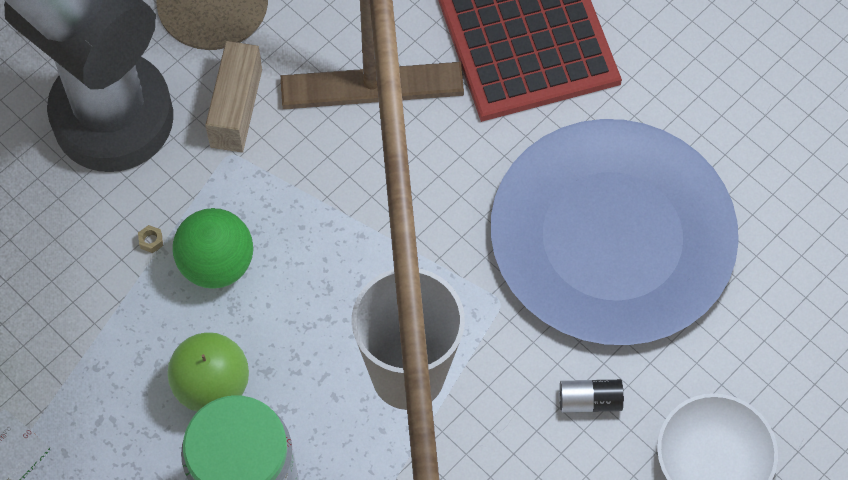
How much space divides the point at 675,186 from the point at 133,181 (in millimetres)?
467

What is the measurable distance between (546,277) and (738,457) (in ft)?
0.712

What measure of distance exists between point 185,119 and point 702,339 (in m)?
0.487

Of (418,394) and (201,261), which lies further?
(201,261)

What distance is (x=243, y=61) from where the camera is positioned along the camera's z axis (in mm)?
1550

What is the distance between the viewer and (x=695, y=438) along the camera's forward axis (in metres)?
1.459

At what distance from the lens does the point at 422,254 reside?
1527mm

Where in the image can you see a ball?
(212, 248)

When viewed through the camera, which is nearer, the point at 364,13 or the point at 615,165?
the point at 364,13

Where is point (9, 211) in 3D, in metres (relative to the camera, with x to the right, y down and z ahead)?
(-0.355, -0.024, 1.541)

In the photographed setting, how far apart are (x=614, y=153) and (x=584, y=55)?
0.096 meters

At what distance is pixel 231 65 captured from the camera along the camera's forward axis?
154.9 cm

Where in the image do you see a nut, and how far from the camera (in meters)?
(148, 232), 1.526 meters

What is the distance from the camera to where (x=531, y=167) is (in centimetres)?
154.5

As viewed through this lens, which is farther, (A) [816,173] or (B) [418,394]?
(A) [816,173]

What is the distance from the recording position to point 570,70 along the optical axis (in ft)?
5.187

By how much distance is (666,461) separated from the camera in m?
1.438

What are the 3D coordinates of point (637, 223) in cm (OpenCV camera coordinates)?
(18.2, -1.4, 153.6)

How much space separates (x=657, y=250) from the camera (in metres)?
1.526
